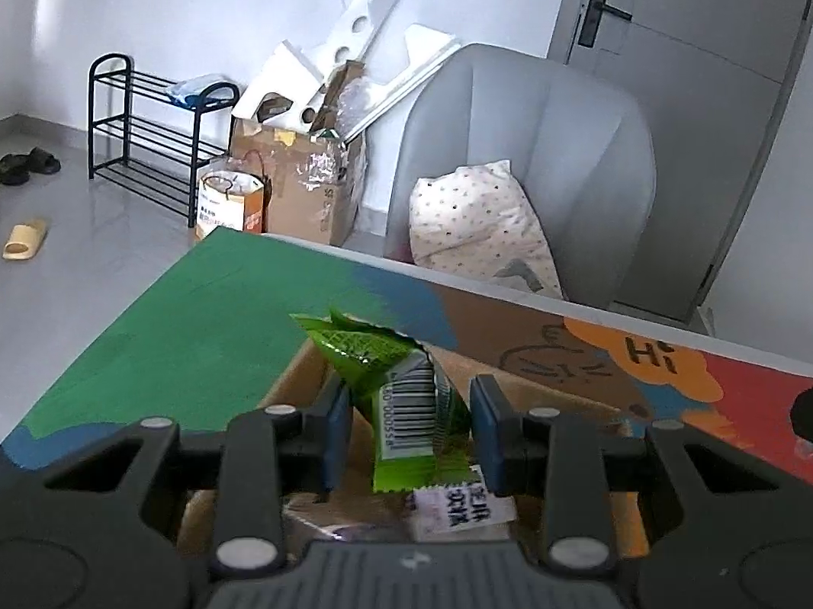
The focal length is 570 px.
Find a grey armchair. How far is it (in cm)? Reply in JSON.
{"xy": [573, 136], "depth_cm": 102.2}
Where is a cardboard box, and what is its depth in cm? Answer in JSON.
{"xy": [315, 177], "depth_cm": 177.5}
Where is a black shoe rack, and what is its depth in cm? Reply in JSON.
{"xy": [150, 146], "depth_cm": 217.2}
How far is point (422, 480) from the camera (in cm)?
13.7
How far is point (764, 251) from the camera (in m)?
1.625
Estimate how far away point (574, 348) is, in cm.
48.0
